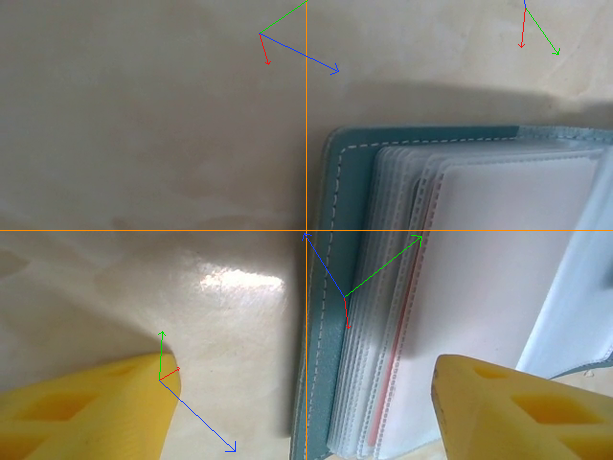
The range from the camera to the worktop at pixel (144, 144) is 6.8 cm.
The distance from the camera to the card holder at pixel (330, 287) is 9.0 cm.
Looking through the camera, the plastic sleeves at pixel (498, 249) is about 9.1 cm away.
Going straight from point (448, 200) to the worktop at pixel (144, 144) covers 6.0 cm.
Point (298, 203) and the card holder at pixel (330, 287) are 2.2 cm apart.
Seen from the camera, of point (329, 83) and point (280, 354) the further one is point (280, 354).
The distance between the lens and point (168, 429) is 9.1 cm.
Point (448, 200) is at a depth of 7.7 cm.
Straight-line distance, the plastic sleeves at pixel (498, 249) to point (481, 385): 3.4 cm.
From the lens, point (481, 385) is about 7.2 cm away.
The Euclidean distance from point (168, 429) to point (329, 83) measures 8.8 cm.
